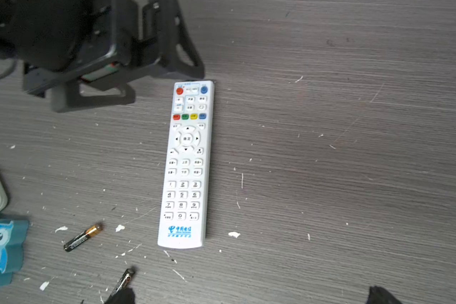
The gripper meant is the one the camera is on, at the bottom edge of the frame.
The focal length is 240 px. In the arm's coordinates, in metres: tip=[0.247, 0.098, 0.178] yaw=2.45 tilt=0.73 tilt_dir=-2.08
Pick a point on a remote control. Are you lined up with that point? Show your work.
Remote control: at (186, 175)
Where the gripper would land if lowered vertically: (275, 254)
Error right in the image ≈ -0.097 m
Error up in the image ≈ 0.079 m
Image right, in the arm's axes = (cos(yaw), sin(yaw)) = (cos(2.45), sin(2.45)) = (-0.770, 0.638)
Image up, in the arm's axes = (-sin(yaw), cos(yaw)) = (-0.638, -0.770)
Move = error right × image right + error up × image up = -0.097 × (-0.770, 0.638) + 0.079 × (-0.638, -0.770) = (0.024, -0.123) m
Target = tip + move = (0.247, 0.098) + (0.024, -0.123) = (0.271, -0.025) m
Distance to move = √(0.024² + (-0.123)²) = 0.125 m
Lined up (within 0.02 m)? 0.125 ≥ 0.02, so no
